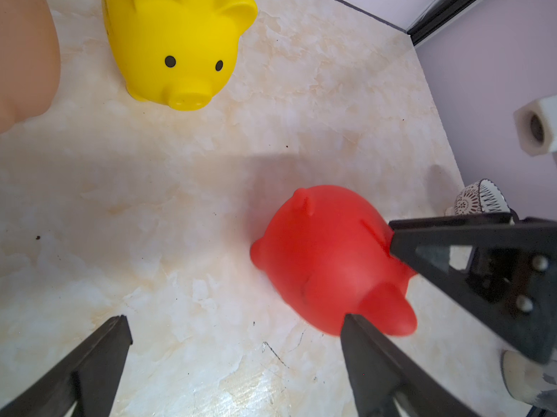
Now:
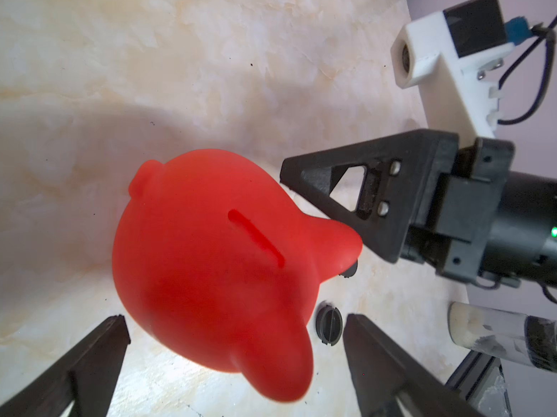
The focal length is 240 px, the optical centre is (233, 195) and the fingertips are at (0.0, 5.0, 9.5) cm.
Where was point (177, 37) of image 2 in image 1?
[228, 137]
